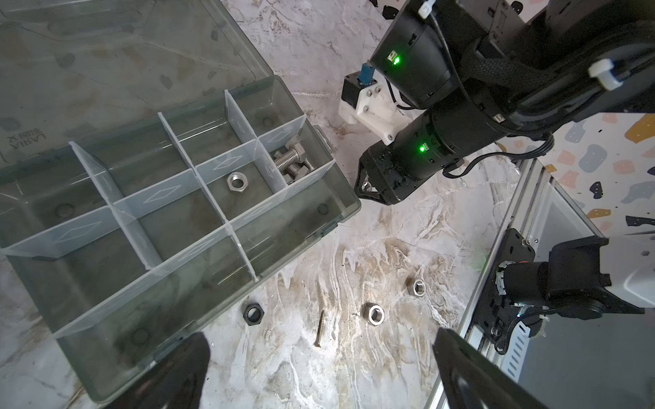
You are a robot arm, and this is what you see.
Q: To drag a selection box from the center of the silver nut at pixel (237, 181) to the center of the black nut at pixel (253, 313) in top-origin pixel coordinates, would the y displacement be negative or positive?
A: positive
Q: If you swept your eyes up from the bottom edge of the picture, which of the black nut at pixel (253, 313) or the silver nut at pixel (237, 181) would you come to first?
A: the black nut
